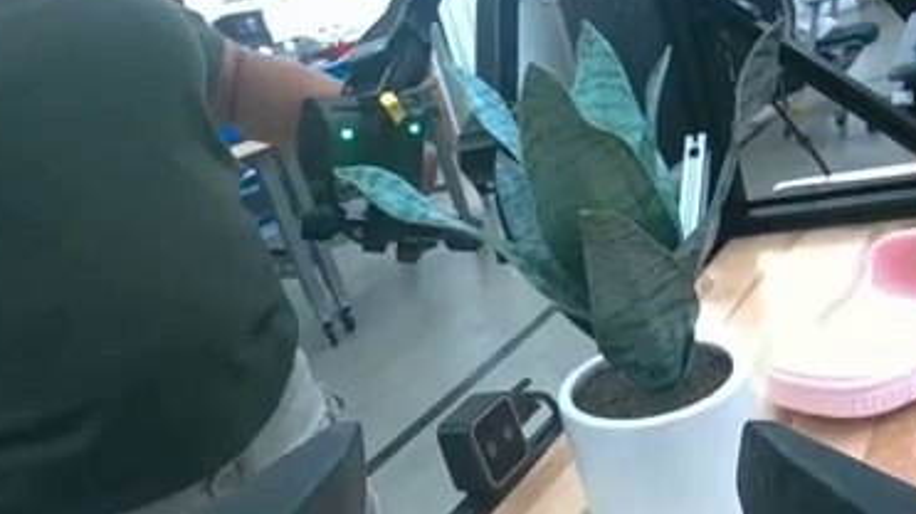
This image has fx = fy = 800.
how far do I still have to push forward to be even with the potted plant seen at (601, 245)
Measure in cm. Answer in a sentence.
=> Along the gripper's pointing direction, the potted plant seen at (601, 245) lies ahead of the fingertips by 21.5 cm.
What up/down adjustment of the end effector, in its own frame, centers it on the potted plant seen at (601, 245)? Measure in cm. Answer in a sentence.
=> The TCP, moving up or down in gripper coordinates to center on the potted plant seen at (601, 245), needs to go 3.2 cm down.
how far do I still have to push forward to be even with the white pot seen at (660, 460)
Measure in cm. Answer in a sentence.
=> Along the gripper's pointing direction, the white pot seen at (660, 460) lies ahead of the fingertips by 21.8 cm.
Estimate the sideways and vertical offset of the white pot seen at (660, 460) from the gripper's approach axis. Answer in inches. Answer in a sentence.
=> Aligning the claw with the white pot seen at (660, 460) in the gripper's own frame takes 2.8 in to the right and 5.2 in down.
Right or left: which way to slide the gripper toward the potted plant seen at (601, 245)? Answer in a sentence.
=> To grasp the potted plant seen at (601, 245), the jaws have to slide right.
